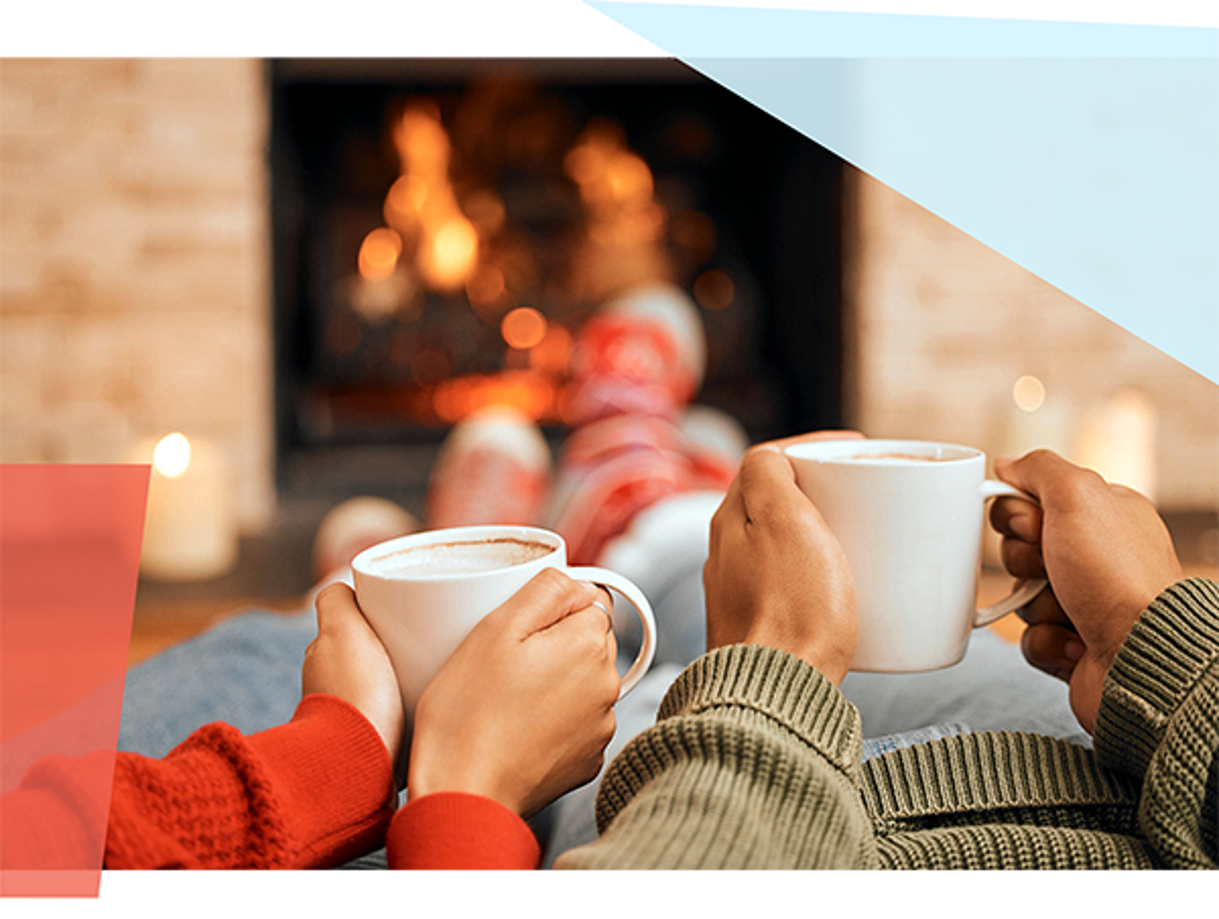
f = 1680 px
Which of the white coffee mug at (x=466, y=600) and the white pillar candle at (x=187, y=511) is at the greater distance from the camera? The white pillar candle
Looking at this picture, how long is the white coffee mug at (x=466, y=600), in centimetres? 11 centimetres
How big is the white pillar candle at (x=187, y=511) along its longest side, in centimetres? 17 centimetres
